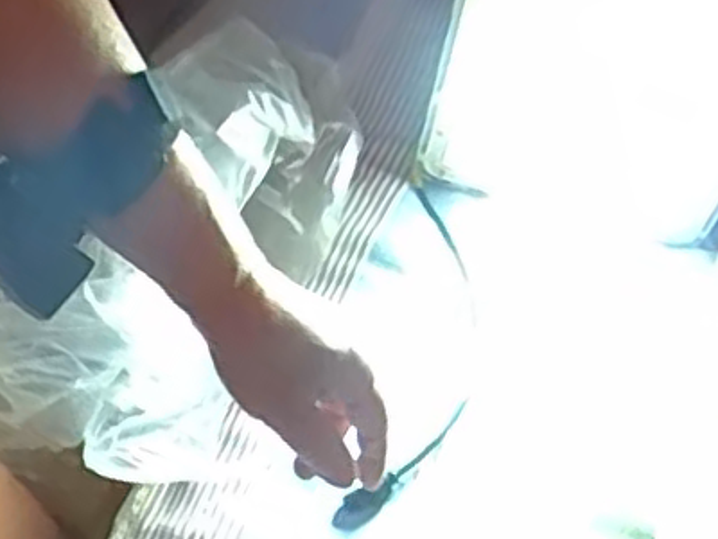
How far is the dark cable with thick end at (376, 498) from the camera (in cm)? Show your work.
Opposite edges: (423, 182), (341, 533)
True size ≈ 25.9 cm
Size in the image = √((423 - 341)² + (533 - 182)²) = 360 px
Focal length ≈ 1040 px
Distance = focal length × true size / size in the image = 1040 × 25.9 / 360 = 74.8 cm
